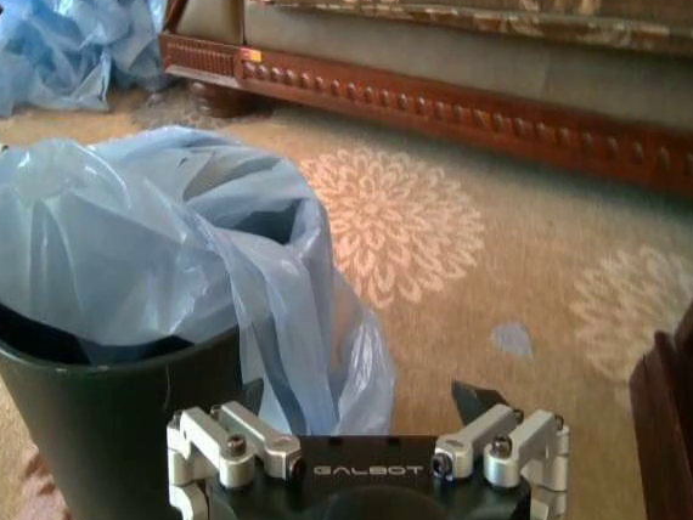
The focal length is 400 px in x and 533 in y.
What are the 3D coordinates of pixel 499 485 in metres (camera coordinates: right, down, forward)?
(0.046, 0.051, 0.119)

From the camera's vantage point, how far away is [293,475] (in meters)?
0.12

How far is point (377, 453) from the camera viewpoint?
5.19 inches

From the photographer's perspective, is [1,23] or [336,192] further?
[1,23]

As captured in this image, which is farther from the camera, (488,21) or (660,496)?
(488,21)

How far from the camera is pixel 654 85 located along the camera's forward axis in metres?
0.69

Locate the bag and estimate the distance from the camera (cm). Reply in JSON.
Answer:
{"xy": [148, 249], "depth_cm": 22.3}

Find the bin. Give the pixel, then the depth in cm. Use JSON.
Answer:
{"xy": [88, 425], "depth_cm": 21.0}

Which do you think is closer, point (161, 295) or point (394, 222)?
point (161, 295)

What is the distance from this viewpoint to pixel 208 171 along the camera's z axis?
0.32m

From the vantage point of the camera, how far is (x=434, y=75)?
32.45 inches

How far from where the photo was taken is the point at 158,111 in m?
1.12

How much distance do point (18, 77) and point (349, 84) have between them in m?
0.92

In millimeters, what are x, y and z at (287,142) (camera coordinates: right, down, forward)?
(-151, -224, 1004)

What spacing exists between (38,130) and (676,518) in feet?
4.47

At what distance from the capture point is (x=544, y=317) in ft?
2.05

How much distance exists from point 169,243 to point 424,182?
0.73 meters

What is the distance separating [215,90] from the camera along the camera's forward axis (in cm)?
107.1

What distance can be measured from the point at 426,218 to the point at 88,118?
94.0 centimetres
